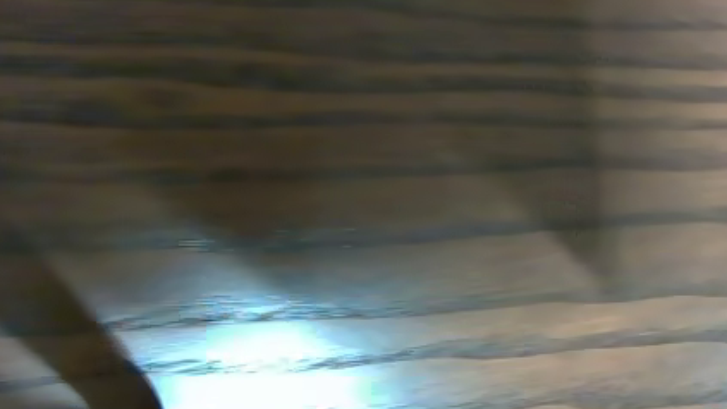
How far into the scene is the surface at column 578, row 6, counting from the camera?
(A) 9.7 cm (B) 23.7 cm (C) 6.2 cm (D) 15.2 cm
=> A
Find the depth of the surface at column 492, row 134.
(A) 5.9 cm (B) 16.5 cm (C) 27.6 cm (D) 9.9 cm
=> D
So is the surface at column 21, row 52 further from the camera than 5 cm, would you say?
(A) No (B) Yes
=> B
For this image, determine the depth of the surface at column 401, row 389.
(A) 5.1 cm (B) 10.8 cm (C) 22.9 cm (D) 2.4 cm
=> B
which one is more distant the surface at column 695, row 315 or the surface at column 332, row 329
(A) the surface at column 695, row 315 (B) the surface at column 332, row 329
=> A
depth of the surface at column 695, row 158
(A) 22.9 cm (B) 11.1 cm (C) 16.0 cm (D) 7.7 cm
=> B
